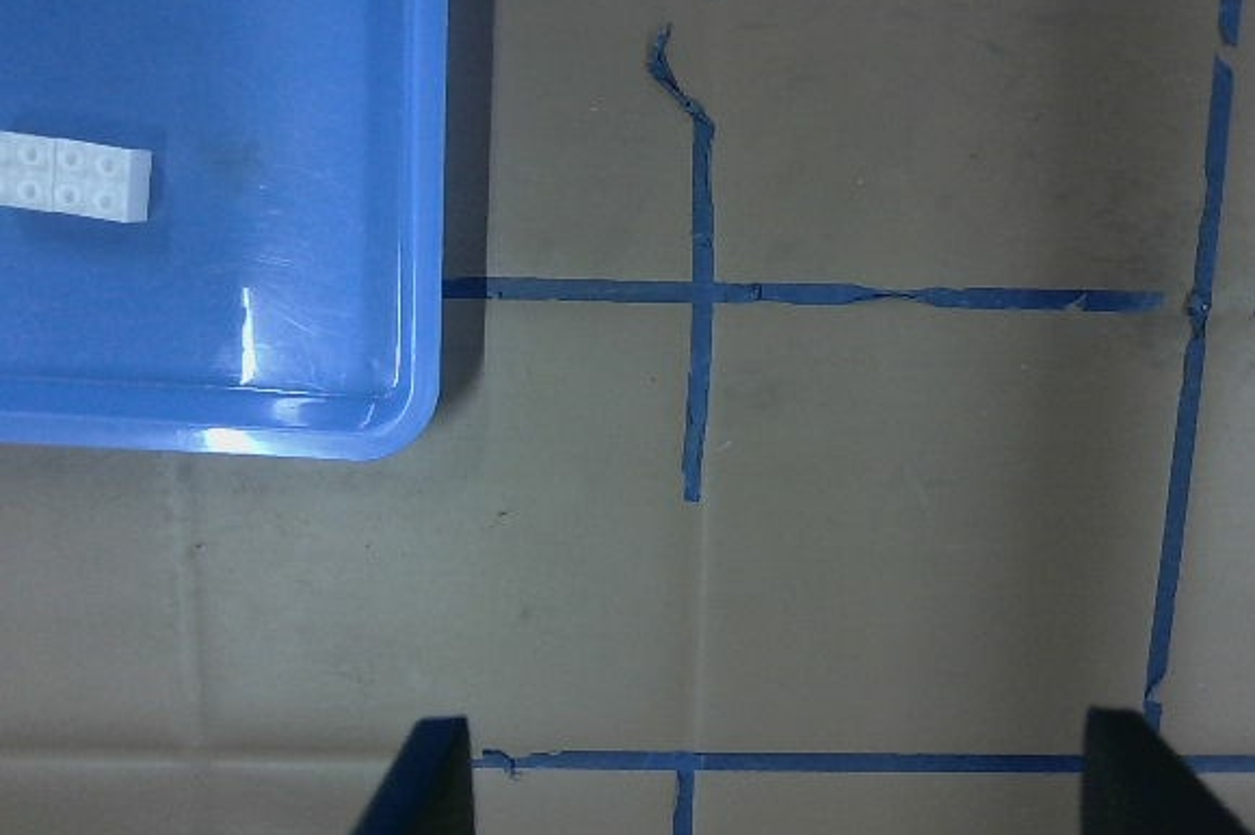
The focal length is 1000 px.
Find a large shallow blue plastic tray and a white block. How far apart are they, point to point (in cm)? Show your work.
Large shallow blue plastic tray: pixel (228, 14), depth ≈ 44.2 cm
White block: pixel (55, 176), depth ≈ 43.4 cm
Difference in the image plane ≈ 10.3 cm
Depth difference = 44.2 − 43.4 = 0.8 cm
Distance = √(difference in the image plane² + depth difference²) = √(10.3² + 0.8²) = 10.3 cm
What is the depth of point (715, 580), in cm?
49.6
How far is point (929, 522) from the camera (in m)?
0.495
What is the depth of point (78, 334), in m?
0.465
